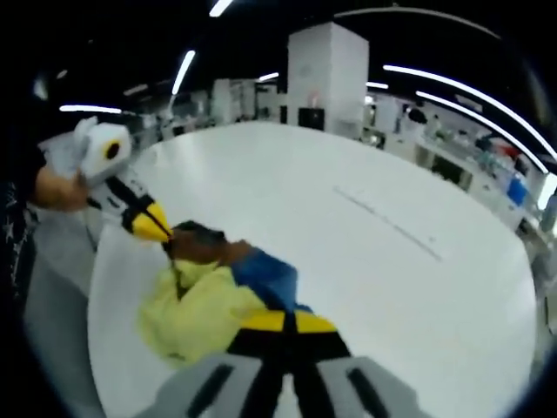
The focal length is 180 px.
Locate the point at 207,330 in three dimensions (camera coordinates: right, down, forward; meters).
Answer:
(-0.055, 0.073, 0.105)

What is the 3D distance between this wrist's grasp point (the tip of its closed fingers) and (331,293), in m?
0.098

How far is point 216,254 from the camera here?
0.173 metres

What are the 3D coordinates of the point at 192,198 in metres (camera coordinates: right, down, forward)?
(-0.222, -0.067, 0.394)

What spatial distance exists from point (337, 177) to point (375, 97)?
582.3 cm

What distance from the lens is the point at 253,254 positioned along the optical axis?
0.170 meters

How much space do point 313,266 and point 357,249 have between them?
80 millimetres

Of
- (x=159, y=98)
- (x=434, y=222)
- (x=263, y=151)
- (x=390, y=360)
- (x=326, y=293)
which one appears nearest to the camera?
(x=390, y=360)

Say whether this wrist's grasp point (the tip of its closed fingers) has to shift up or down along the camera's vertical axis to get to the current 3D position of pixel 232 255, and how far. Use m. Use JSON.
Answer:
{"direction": "up", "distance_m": 0.027}

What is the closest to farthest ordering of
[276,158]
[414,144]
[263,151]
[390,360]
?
[390,360] → [276,158] → [263,151] → [414,144]

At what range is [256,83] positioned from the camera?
181.56 inches

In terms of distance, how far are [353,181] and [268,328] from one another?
0.469m

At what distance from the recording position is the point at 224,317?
112mm

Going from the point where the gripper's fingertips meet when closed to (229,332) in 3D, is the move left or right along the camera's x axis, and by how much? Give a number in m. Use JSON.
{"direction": "left", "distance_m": 0.050}

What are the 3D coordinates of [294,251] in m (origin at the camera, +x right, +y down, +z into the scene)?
(0.014, 0.037, 0.268)

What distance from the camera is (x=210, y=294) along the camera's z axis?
125 mm

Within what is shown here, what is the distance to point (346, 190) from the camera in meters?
0.426

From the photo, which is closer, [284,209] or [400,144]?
[284,209]

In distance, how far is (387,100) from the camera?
158.6cm

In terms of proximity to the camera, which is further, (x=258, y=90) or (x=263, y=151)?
(x=258, y=90)

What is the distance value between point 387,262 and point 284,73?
139.89 inches

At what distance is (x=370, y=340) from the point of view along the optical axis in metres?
0.159

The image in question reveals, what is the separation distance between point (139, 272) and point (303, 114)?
2813 mm

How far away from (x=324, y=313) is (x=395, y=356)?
0.341ft

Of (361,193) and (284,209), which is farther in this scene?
(361,193)

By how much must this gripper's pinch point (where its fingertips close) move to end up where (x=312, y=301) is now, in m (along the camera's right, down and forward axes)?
(0.021, 0.034, 0.074)

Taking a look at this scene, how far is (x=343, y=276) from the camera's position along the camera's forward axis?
0.231m
